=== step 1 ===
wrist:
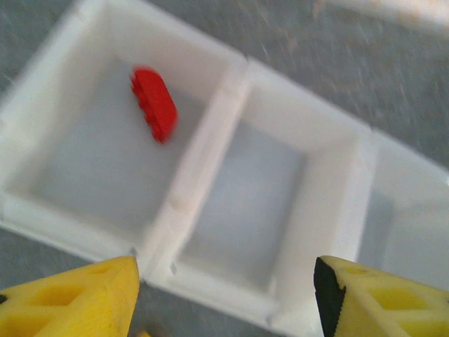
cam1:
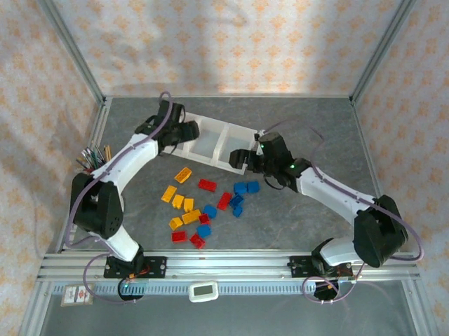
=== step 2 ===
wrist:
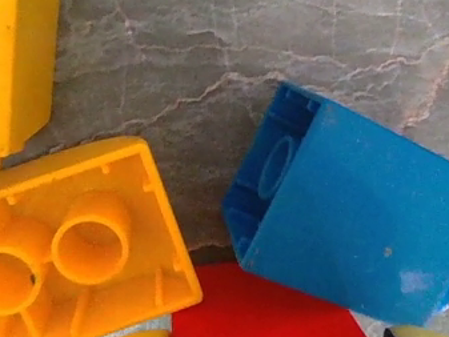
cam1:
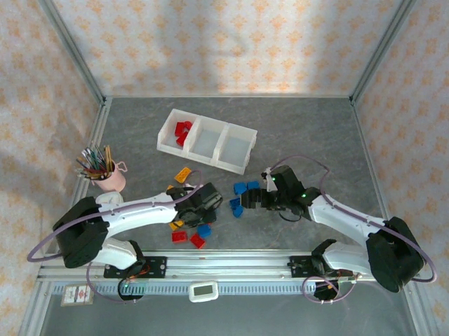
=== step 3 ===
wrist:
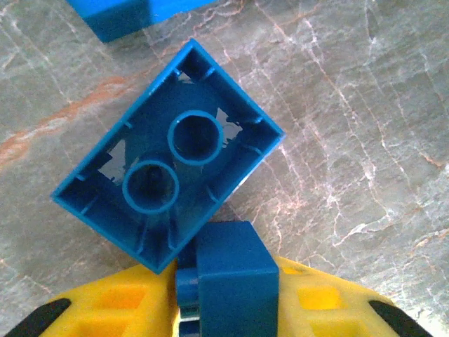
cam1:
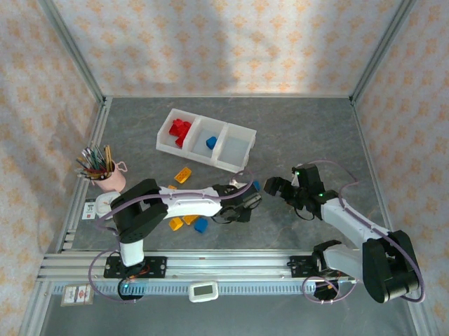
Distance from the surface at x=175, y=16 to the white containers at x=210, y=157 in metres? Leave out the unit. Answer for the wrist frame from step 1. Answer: 0.194
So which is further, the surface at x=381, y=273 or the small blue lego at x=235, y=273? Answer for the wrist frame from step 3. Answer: surface at x=381, y=273
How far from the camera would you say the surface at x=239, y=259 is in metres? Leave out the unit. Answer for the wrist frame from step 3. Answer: 0.069
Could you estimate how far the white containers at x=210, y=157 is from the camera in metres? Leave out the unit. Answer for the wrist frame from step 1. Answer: 0.186
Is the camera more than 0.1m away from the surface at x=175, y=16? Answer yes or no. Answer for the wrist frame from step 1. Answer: yes
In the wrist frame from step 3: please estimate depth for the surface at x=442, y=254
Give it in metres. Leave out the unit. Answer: 0.116
